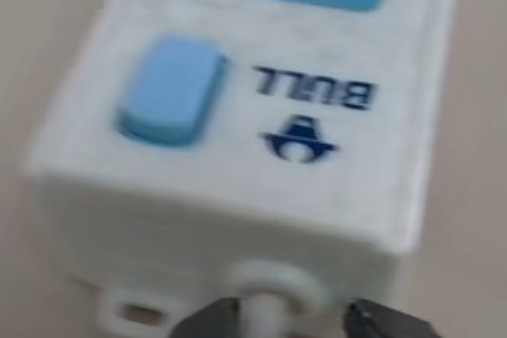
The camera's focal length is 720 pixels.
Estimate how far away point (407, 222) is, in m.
0.098
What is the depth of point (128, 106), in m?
0.102
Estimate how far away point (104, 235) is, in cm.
10.8
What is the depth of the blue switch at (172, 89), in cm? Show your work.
Real size ≈ 1.2 cm
Endpoints: (134, 75), (212, 105)
Apparent size = sqrt((212 - 134)^2 + (105 - 75)^2) = 84 px
Distance from the camera = focal length * real size / apparent size = 720 * 1.2 / 84 = 10.3 cm
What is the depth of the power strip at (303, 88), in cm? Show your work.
Real size ≈ 5.6 cm
Endpoints: (80, 54), (435, 109)
Apparent size = sqrt((435 - 80)^2 + (109 - 54)^2) = 359 px
Distance from the camera = focal length * real size / apparent size = 720 * 5.6 / 359 = 11.2 cm
